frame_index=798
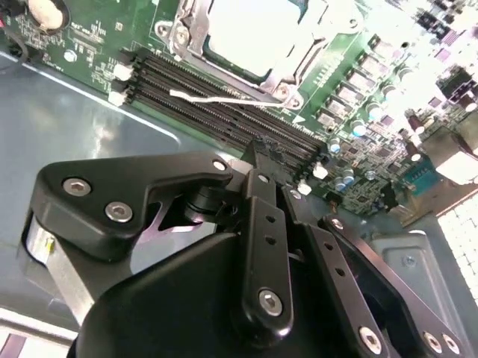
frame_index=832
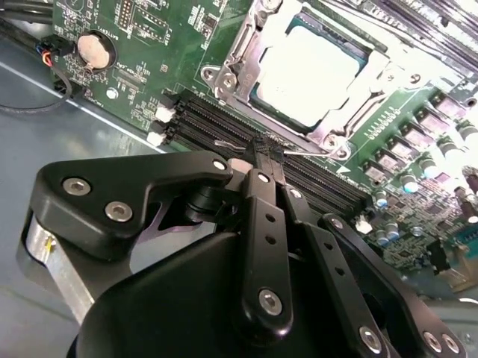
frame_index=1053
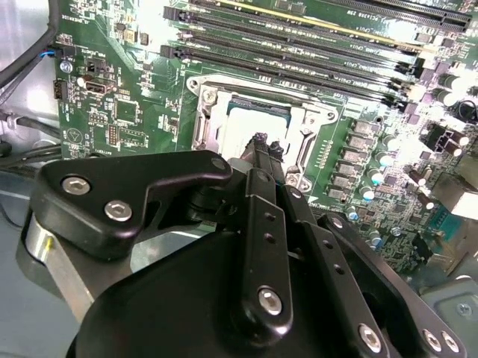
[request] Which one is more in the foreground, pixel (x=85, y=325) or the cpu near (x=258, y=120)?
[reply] pixel (x=85, y=325)
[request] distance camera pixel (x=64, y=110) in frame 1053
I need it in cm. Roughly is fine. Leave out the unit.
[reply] 21
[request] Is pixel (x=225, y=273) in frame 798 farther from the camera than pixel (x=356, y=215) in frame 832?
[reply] no
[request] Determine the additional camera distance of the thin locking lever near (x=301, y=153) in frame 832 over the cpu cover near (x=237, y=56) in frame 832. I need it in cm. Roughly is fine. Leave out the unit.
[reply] 3
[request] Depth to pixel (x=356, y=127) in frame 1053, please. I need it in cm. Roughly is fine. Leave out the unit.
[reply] 19
